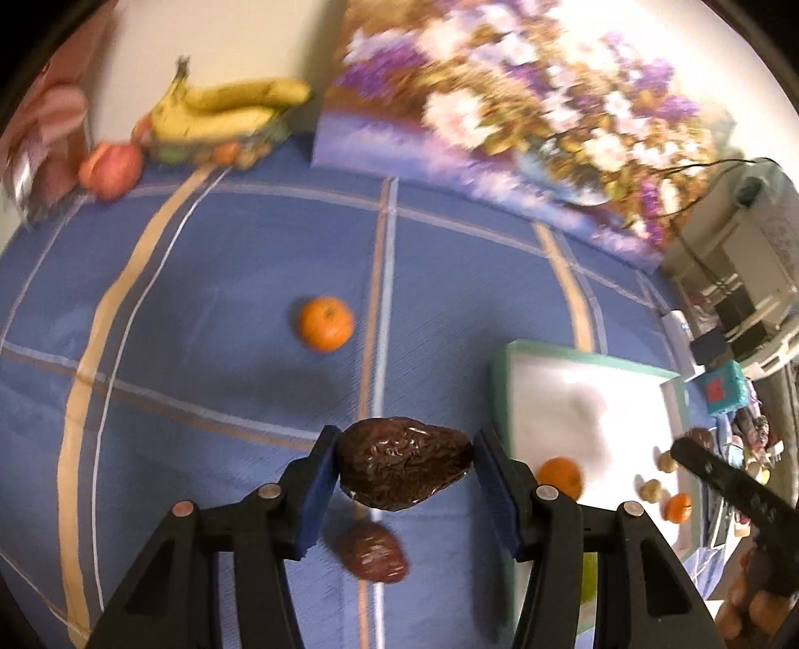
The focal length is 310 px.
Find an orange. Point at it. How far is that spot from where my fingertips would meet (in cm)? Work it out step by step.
Where the fingertips would meet: at (403, 430), depth ≈ 13.1 cm
Orange: at (325, 323), depth ≈ 18.5 cm
Forward = object depth − fingertip depth = 18.5 − 13.1 = 5.4 cm
Right of the fingertips ≈ -4.8 cm
Down from the fingertips ≈ -5.2 cm
Distance = √(forward² + right² + down²) = √(5.4² + (-4.8)² + (-5.2)²) = 8.9 cm
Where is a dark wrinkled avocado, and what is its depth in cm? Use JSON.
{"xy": [395, 463], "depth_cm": 9.6}
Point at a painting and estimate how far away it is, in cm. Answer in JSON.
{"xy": [539, 111], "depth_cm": 24.5}
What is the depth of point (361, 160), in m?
0.297
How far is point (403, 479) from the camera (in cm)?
9.6
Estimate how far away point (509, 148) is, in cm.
28.6
